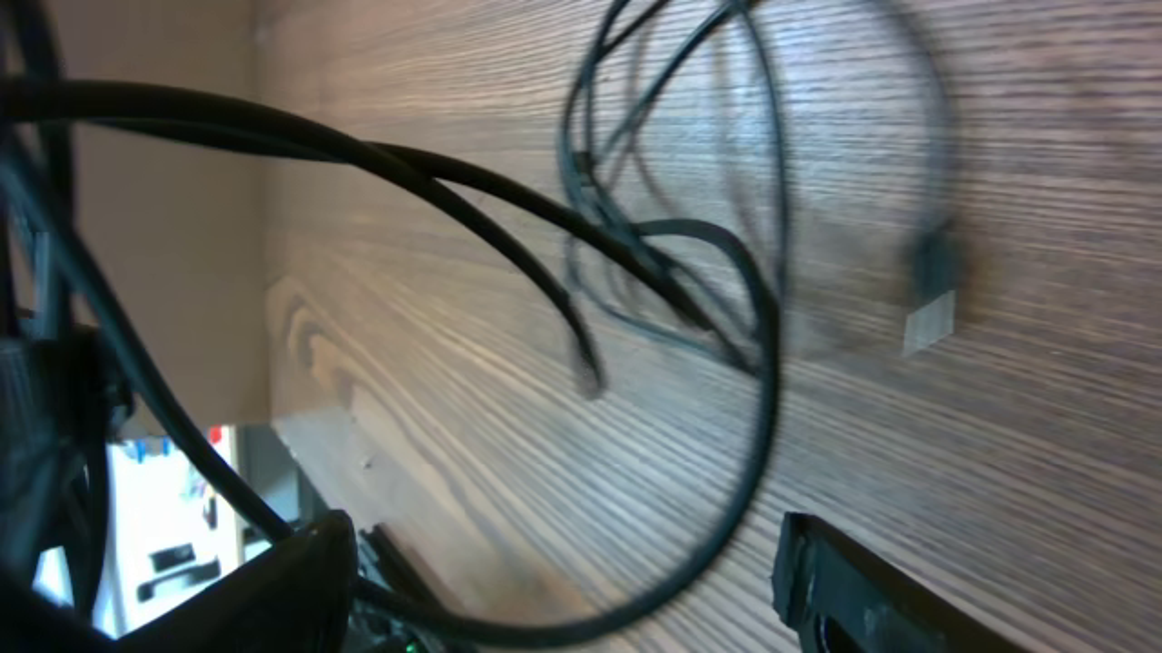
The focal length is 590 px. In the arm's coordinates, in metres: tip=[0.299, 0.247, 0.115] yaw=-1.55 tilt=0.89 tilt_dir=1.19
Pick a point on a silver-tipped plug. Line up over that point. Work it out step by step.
Silver-tipped plug: pixel (930, 303)
Where the gripper would land: (892, 408)
Error right in the image ≈ 0.009 m
Error up in the image ≈ 0.033 m
Image right, in the arm's axes = (cos(yaw), sin(yaw)) = (cos(-1.55), sin(-1.55)) = (0.021, -1.000)
Image up, in the arm's axes = (-sin(yaw), cos(yaw)) = (1.000, 0.021)
Move = error right × image right + error up × image up = 0.009 × (0.021, -1.000) + 0.033 × (1.000, 0.021) = (0.033, -0.008) m
Goal = tip + move = (0.299, 0.247) + (0.033, -0.008) = (0.332, 0.239) m
Distance to move = √(0.033² + (-0.008)²) = 0.034 m
Lined up already (within 0.02 m)? 0.034 ≥ 0.02, so no
